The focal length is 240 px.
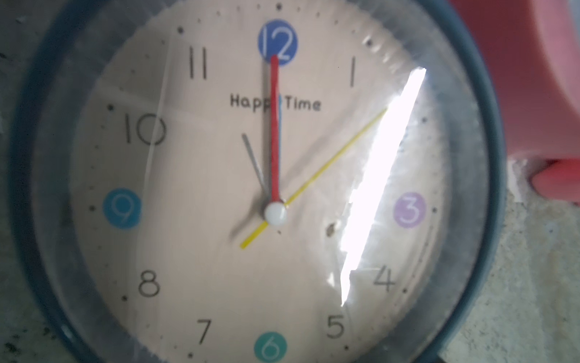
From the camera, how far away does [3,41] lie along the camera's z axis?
7.8 centimetres

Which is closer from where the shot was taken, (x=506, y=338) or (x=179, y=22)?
(x=179, y=22)

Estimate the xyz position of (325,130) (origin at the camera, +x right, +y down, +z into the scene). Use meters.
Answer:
(0.010, -0.014, 0.074)

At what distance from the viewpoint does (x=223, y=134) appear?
71 millimetres

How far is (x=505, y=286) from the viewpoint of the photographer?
12.4cm

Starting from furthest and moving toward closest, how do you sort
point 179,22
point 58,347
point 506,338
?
point 506,338 > point 58,347 > point 179,22

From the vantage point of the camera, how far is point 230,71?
6.9 cm

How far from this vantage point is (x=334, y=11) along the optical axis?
7.1cm

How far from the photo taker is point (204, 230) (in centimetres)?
7.3

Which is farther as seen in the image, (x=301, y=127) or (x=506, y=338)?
(x=506, y=338)

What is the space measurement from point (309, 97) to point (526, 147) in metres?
0.085

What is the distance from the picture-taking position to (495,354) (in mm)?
127

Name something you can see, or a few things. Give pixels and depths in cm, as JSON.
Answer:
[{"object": "blue-rimmed alarm clock", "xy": [267, 198], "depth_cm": 7.3}]

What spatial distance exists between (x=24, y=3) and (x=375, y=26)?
0.115 meters

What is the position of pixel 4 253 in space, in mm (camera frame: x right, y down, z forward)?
(-109, 26, 83)

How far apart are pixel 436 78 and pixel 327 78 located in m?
0.032

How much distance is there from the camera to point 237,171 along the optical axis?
72 mm

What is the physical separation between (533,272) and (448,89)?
0.359 feet
